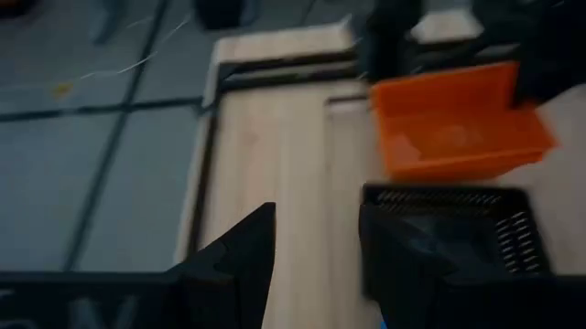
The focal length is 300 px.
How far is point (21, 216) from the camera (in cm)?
162.7
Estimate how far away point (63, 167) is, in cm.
176.1
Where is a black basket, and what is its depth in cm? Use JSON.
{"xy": [489, 202], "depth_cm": 29.5}
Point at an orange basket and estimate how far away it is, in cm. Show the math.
Location: (454, 136)
Edge pixels: (455, 70), (472, 179)
Apparent size = √((472 − 455)² + (179 − 70)²) = 110 px
True size ≈ 12.8 cm
Distance = focal length × true size ÷ apparent size = 300 × 12.8 ÷ 110 = 34.9 cm
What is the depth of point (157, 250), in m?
1.406
